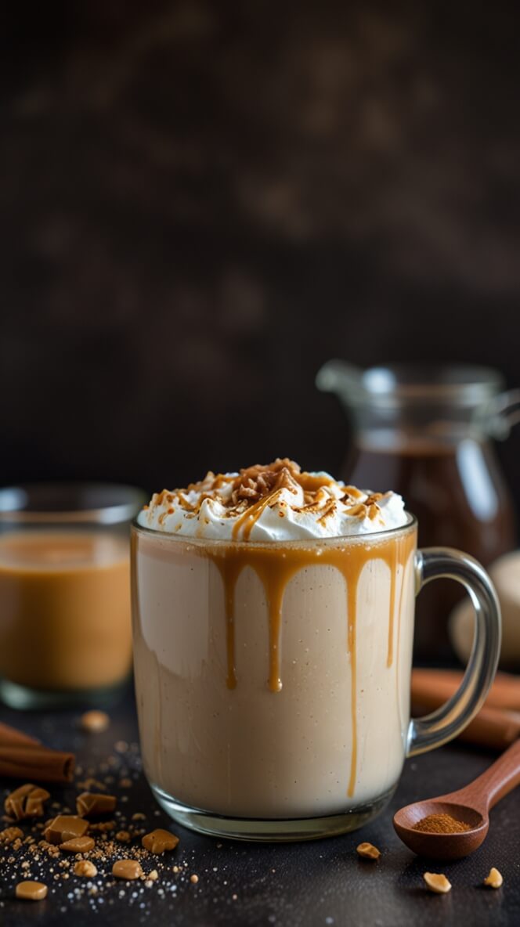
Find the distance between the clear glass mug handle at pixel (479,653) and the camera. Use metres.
Roughly 0.568 m.
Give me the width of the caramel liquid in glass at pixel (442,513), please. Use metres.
Roughly 0.070 m.
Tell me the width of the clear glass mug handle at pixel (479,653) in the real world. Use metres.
Roughly 0.033 m.
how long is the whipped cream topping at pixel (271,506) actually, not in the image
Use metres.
Roughly 0.081 m.
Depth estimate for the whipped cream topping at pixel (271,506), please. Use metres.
Roughly 0.529 m.
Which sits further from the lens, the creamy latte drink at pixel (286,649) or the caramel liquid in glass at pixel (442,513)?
The caramel liquid in glass.
